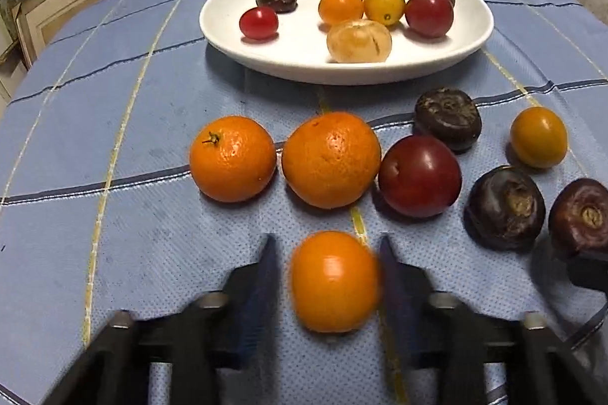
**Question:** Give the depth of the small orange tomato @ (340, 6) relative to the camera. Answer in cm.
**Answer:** 21.8cm

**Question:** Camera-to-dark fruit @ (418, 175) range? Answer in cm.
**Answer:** 12.7cm

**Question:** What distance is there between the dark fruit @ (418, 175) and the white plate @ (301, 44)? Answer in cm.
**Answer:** 15.7cm

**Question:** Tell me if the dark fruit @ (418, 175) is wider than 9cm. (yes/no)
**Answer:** No

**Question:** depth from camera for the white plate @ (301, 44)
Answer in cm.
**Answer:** 23.2cm

